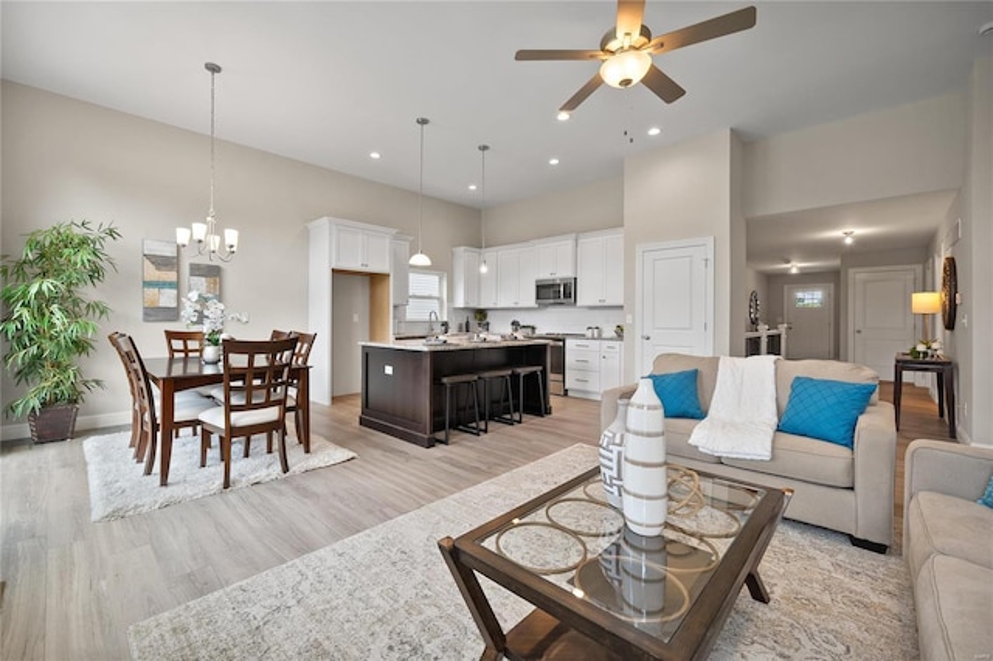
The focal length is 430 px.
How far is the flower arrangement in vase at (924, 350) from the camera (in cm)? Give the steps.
Endpoints: (910, 351), (942, 348)
Actual size ~ 35.7 cm
Size in the image = sqrt((942 - 910)**2 + (351 - 348)**2) = 32 px
Depth = focal length * actual size / size in the image = 430 * 35.7 / 32 = 479.7 cm
